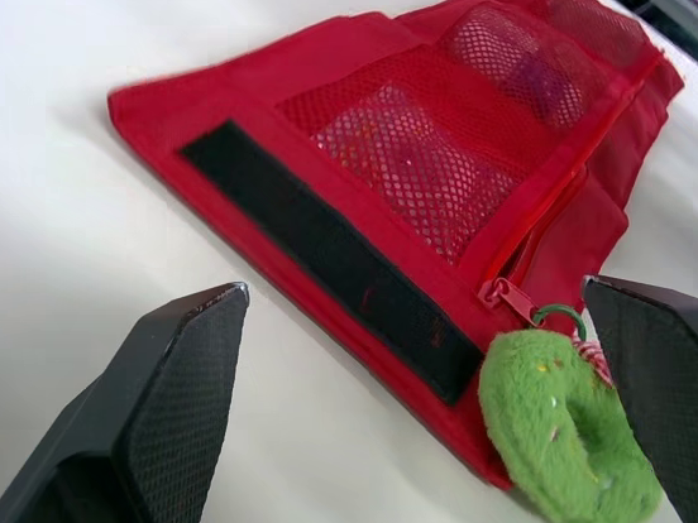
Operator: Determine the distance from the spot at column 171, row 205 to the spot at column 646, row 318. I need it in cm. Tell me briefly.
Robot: Roughly 12.6 centimetres.
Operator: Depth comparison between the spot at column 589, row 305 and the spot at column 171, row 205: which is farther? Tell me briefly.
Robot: The spot at column 171, row 205.
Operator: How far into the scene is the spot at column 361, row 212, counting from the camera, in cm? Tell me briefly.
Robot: 16.7 centimetres from the camera.
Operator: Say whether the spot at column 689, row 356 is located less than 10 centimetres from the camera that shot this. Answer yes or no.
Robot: yes
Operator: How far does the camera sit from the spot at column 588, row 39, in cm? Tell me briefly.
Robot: Depth: 33.1 centimetres.
